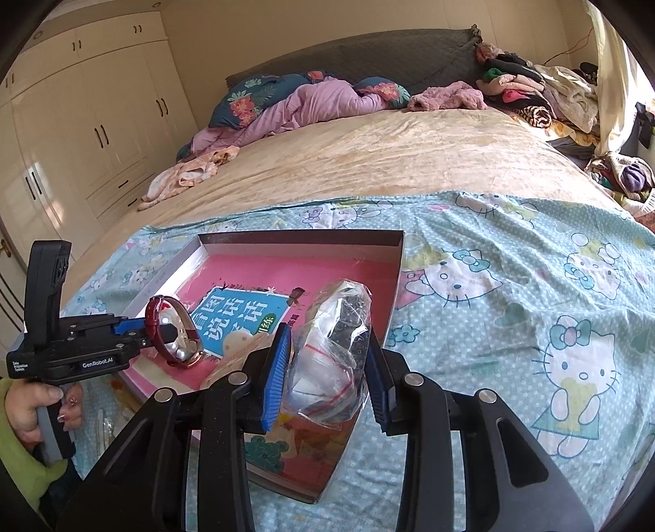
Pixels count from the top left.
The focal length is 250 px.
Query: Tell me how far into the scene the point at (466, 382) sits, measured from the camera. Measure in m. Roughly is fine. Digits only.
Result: 0.14
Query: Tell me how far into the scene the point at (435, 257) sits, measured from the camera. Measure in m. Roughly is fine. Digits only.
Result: 0.24
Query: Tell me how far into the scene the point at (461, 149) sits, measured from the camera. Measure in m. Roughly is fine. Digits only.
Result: 0.49
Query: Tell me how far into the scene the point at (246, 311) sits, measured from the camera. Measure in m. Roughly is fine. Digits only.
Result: 0.24
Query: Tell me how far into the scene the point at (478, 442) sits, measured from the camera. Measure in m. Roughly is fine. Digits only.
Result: 0.05
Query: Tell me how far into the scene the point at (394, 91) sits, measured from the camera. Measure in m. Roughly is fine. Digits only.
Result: 1.08
